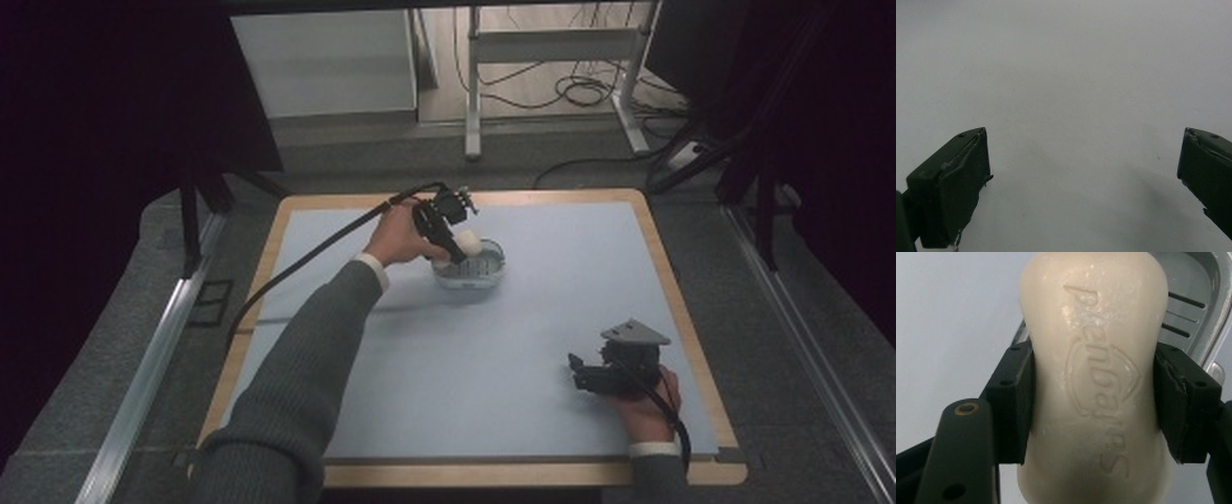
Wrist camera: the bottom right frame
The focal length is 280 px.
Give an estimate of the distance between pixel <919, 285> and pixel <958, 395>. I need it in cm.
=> roughly 8.4 cm
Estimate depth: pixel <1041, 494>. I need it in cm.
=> roughly 9.1 cm
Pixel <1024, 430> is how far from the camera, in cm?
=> roughly 8.8 cm
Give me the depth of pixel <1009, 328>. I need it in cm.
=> roughly 19.1 cm
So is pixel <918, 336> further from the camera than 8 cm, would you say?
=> yes
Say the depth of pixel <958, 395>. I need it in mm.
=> roughly 194 mm
